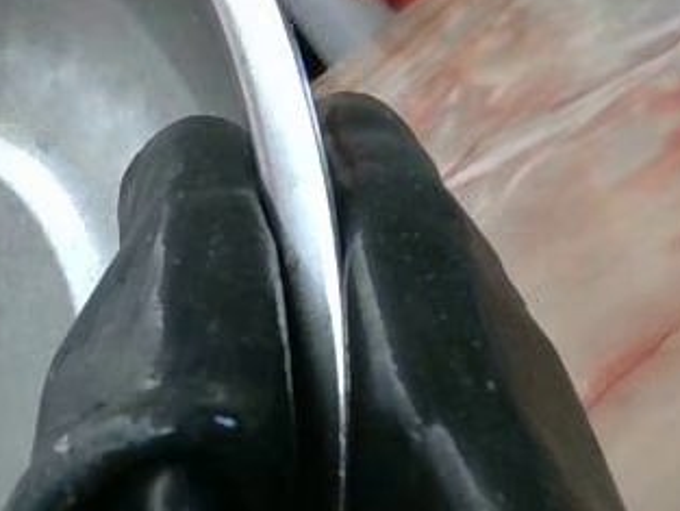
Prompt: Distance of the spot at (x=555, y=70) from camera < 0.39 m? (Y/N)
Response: N.

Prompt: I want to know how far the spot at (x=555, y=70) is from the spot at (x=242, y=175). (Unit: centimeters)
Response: 54.8 cm.

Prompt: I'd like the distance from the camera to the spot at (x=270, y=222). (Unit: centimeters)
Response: 7.1 cm.

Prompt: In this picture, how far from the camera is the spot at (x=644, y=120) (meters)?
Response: 0.468 m.

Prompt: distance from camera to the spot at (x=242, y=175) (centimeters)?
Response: 7.3 cm.

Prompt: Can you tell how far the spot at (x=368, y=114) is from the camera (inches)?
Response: 3.4 in.

